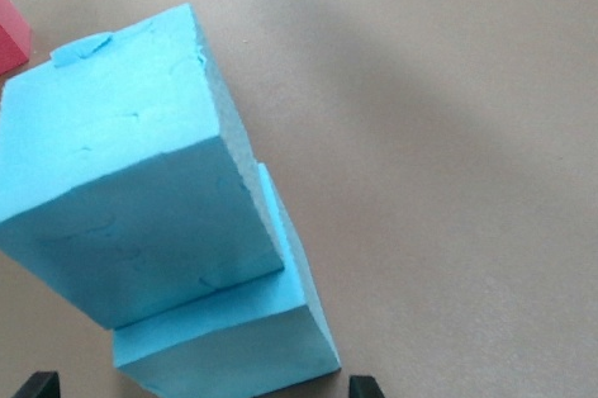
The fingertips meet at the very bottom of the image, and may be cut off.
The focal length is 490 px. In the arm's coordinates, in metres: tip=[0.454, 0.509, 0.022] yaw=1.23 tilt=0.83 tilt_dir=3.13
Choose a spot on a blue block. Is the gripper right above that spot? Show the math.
Blue block: at (124, 193)
Going straight down, the gripper lands at: (209, 385)
Offset right in the image ≈ 0.011 m, ignoring height (the point only appears left of the landing spot because of the viewpoint)
Offset up in the image ≈ 0.019 m
Image right, in the arm's axes = (cos(yaw), sin(yaw)) = (cos(1.23), sin(1.23)) = (0.334, 0.942)
Image up, in the arm's axes = (-sin(yaw), cos(yaw)) = (-0.942, 0.334)
Move = offset right · image right + offset up · image up = 0.011 · (0.334, 0.942) + 0.019 · (-0.942, 0.334) = (-0.014, 0.017) m
Goal = tip + move = (0.454, 0.509) + (-0.014, 0.017) = (0.440, 0.526) m
Length of the move = √((-0.014)² + 0.017²) = 0.022 m
Lined up (within 0.02 m)? 0.022 ≥ 0.02, so no
